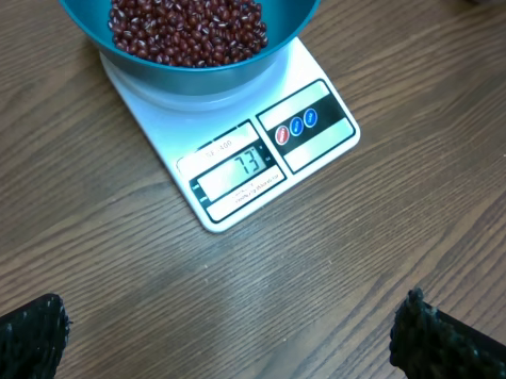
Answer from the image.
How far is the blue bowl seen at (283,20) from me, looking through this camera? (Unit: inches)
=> It's about 10.0 inches away.
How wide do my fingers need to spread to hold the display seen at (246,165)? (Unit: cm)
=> The display seen at (246,165): about 2.0 centimetres.
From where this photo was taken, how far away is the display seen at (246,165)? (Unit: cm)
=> The depth is 26.6 centimetres.
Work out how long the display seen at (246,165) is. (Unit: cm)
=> It comes to about 5.0 centimetres.
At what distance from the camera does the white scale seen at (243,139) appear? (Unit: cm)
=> The camera is 26.8 centimetres from the white scale seen at (243,139).
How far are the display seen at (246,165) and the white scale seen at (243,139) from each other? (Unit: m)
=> Looks like 0.020 metres.
